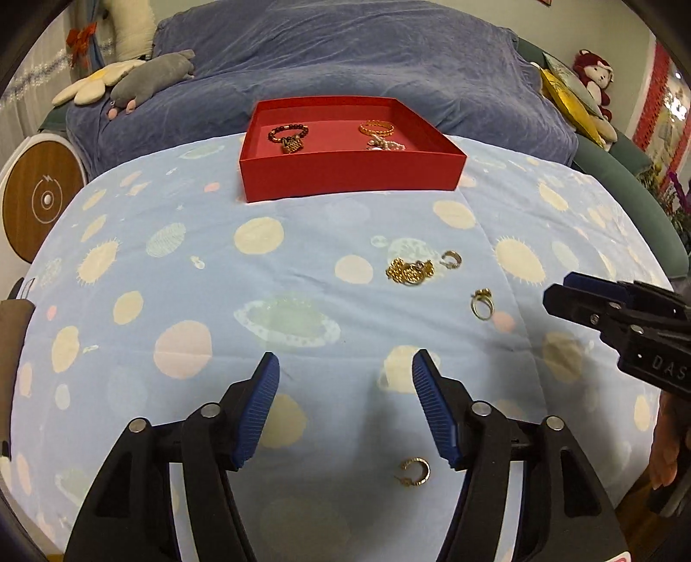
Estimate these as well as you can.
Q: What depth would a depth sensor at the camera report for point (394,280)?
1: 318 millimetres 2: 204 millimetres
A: 2
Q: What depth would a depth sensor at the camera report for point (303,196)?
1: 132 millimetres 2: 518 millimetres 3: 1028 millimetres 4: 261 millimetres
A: 4
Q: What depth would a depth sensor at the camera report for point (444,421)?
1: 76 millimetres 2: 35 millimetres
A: 1
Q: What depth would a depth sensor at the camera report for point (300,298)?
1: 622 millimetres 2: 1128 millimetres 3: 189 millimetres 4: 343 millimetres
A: 3
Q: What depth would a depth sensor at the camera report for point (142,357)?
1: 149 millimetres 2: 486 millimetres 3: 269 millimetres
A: 1
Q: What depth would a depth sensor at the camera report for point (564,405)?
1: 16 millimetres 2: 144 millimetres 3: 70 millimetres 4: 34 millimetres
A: 2
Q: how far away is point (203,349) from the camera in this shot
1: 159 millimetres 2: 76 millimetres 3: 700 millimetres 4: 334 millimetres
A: 1
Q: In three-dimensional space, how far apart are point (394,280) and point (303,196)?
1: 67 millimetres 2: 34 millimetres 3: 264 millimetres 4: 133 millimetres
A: 4
